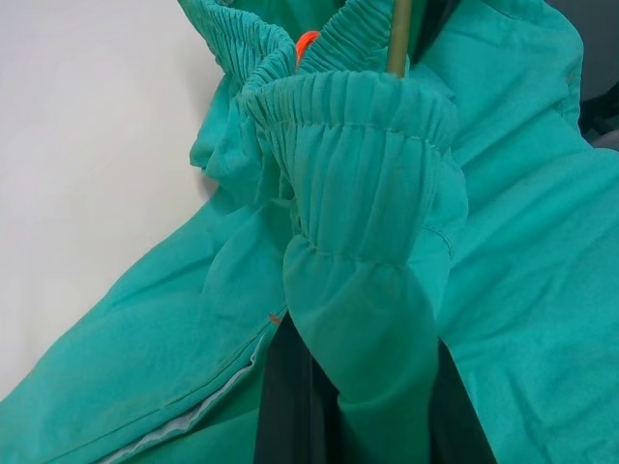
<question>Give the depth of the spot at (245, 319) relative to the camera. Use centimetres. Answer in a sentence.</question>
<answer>The spot at (245, 319) sits about 12cm away.</answer>
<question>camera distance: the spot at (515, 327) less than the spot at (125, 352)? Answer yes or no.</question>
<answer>yes</answer>
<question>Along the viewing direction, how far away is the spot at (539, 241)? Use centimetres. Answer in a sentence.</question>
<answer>I'd estimate 12cm.</answer>
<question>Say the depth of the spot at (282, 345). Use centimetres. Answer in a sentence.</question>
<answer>The spot at (282, 345) sits about 6cm away.</answer>
